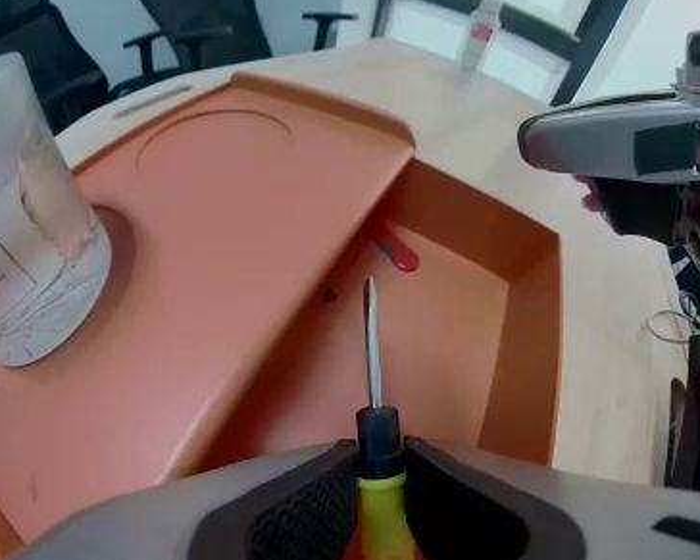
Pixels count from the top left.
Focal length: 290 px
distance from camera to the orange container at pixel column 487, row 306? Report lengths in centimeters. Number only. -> 17.8
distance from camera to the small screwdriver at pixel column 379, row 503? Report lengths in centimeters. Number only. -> 8.5
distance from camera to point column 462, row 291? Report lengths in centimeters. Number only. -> 18.1
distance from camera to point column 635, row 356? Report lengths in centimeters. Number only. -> 18.1
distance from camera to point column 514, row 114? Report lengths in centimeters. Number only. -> 45.8
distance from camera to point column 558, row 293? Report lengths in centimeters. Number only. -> 12.7
